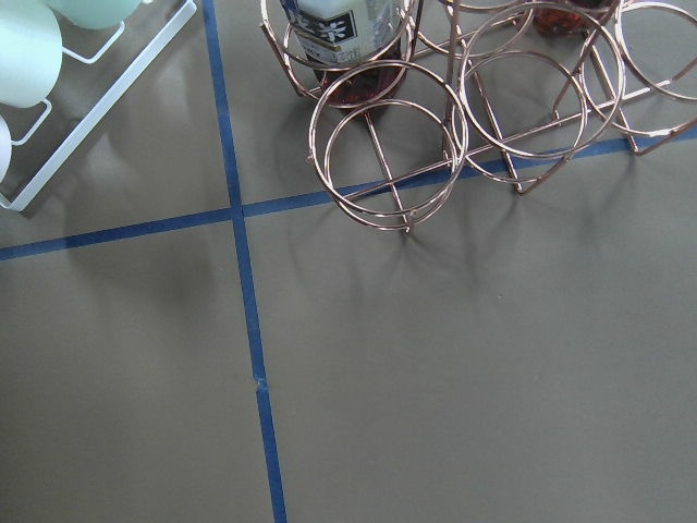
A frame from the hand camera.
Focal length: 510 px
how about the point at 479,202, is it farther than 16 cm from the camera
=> yes
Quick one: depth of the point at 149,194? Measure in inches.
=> I'd estimate 16.2 in.
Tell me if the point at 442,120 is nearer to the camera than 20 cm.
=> no
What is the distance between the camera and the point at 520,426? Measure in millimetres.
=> 371 mm, roughly.
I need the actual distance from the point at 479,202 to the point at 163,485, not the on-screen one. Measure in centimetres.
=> approx 32.9 cm
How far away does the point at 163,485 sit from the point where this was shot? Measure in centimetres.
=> 39.6 cm or so.
